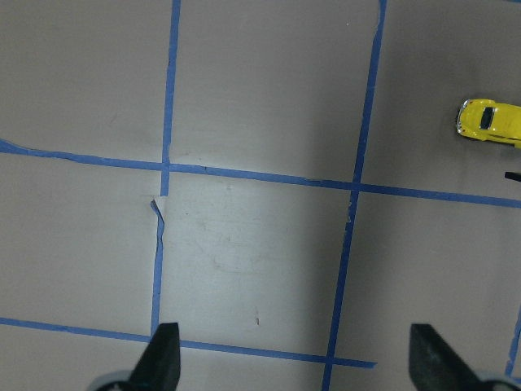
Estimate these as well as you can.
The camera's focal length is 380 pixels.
1. how far left-right is the car relative to the hand
Reply in plain English.
It comes to 238 mm right.
2. How far forward, along the gripper's axis, is the car from the tips of the jaws? Reply in plain English.
Approx. 284 mm.
3. From the end effector's own viewpoint, up or down to point at the car? Reply in plain English.
Up, toward the car.
